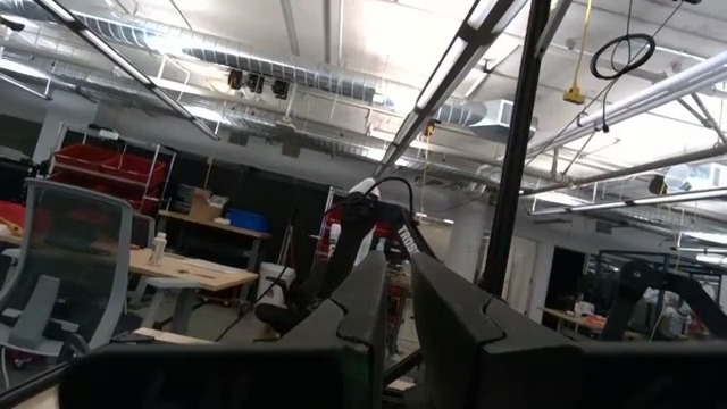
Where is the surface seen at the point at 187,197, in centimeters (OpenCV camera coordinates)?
(-205.0, -12.2, 422.1)

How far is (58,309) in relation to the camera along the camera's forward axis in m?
1.45

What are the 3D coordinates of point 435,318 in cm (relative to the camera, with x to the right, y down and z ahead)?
(1.6, 2.5, 8.3)

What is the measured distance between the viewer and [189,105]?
15.077 ft

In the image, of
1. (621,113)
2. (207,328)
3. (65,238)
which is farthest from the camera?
(207,328)

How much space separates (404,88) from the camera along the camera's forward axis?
356.6 cm

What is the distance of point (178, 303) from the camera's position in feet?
7.09

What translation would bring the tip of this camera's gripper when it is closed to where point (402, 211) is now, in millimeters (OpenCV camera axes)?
(62, -11, 616)

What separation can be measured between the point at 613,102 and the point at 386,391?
309.9 centimetres

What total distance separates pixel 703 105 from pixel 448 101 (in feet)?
6.31

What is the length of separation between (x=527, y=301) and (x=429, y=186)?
77.37 inches

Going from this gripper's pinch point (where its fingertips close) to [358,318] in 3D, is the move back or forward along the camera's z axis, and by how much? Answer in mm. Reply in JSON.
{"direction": "back", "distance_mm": 43}

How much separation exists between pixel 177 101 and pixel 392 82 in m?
2.75

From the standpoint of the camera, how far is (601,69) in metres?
2.34

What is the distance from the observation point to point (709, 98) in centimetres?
276.9

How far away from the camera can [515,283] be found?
189.29 inches

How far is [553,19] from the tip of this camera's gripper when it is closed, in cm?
87.0

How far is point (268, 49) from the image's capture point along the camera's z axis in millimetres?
3585

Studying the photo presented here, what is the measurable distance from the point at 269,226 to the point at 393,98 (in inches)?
87.69

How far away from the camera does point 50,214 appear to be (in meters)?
1.46

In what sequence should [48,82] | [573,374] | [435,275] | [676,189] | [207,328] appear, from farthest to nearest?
[48,82], [676,189], [207,328], [435,275], [573,374]

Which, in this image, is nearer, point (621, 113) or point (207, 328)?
point (621, 113)

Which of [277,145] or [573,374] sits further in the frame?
[277,145]

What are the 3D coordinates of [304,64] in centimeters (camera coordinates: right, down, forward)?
(-57.3, -134.6, 344.4)

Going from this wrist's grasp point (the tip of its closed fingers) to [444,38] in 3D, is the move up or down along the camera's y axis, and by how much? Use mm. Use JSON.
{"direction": "up", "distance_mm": 1383}

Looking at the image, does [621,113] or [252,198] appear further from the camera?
[252,198]

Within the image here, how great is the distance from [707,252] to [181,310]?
5755 mm
